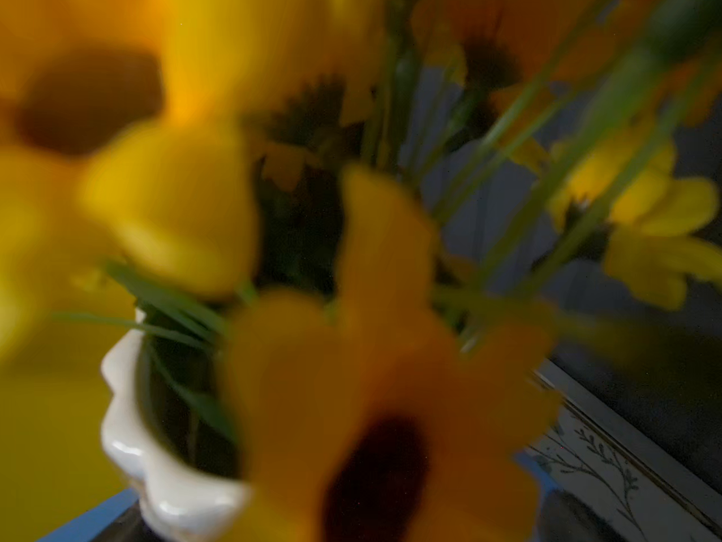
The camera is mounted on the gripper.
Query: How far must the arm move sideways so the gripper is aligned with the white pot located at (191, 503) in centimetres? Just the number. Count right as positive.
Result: -3.0
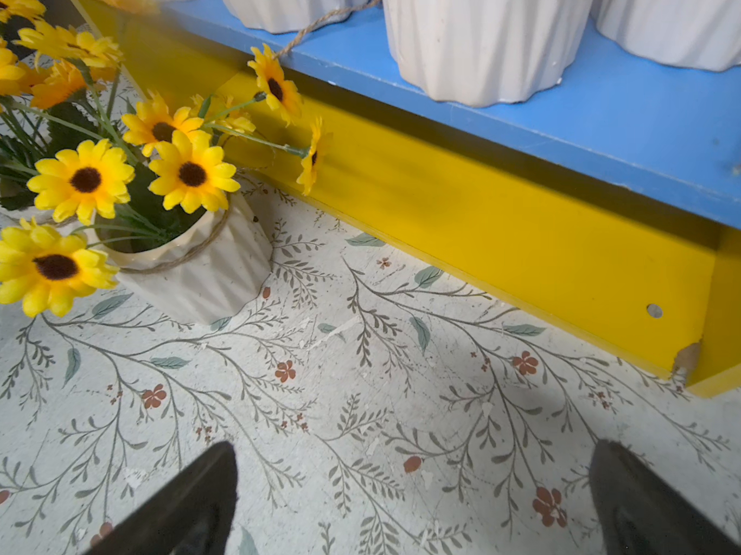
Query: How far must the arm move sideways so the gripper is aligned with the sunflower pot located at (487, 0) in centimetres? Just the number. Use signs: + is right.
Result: 2.2
